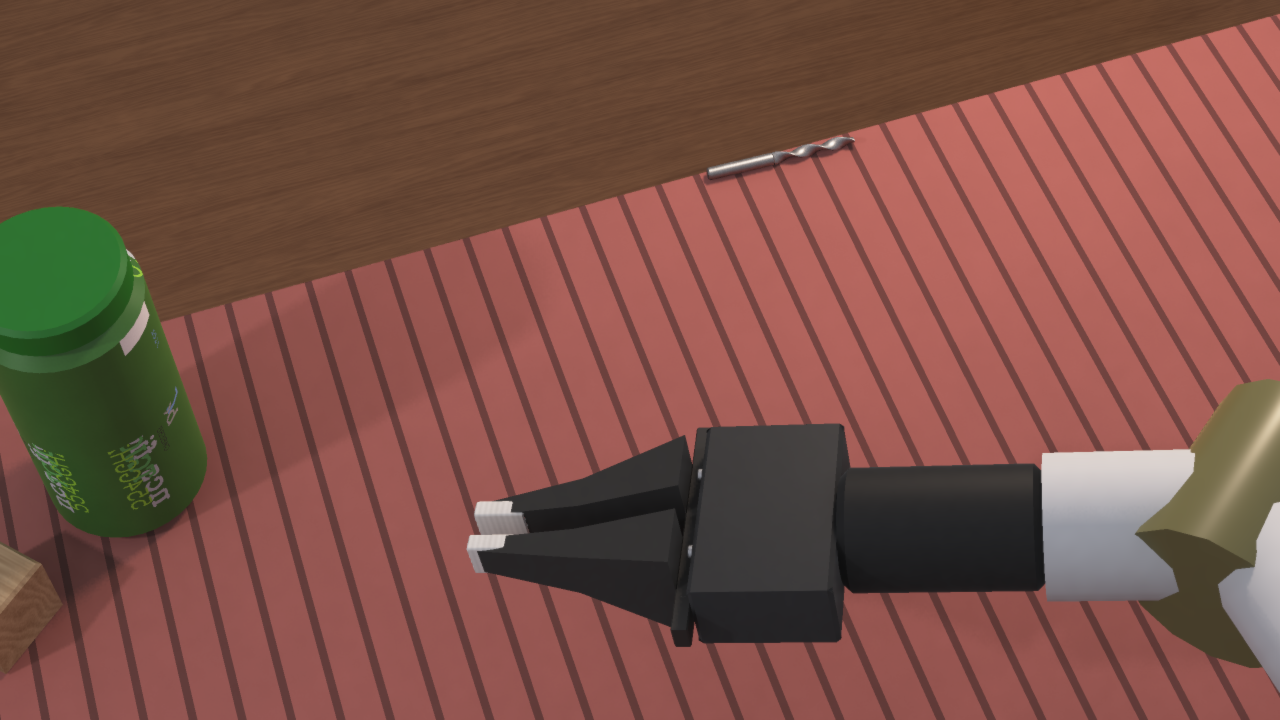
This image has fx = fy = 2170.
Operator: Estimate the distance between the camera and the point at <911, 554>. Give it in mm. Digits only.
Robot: 724
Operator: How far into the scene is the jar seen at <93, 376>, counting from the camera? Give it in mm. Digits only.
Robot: 811
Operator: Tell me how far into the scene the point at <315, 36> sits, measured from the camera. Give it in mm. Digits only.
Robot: 2136
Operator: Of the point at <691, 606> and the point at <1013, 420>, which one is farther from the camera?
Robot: point at <1013, 420>
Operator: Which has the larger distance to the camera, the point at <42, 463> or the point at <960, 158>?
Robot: point at <960, 158>
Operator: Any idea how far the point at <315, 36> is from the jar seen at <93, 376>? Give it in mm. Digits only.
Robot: 1369
